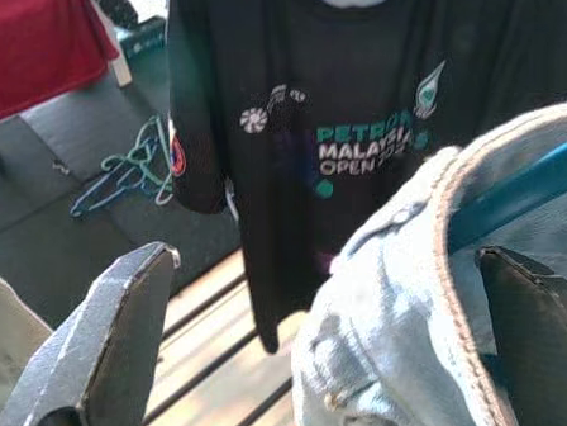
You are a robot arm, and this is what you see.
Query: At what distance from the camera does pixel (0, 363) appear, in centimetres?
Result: 24.3 cm.
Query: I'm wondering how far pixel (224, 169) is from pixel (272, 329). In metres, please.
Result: 0.307 m.
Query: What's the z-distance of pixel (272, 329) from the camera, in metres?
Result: 0.822 m.
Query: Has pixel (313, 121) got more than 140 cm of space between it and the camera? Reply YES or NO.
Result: NO.
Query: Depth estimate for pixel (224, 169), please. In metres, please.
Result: 0.631 m.
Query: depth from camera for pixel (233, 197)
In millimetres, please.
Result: 652 mm.
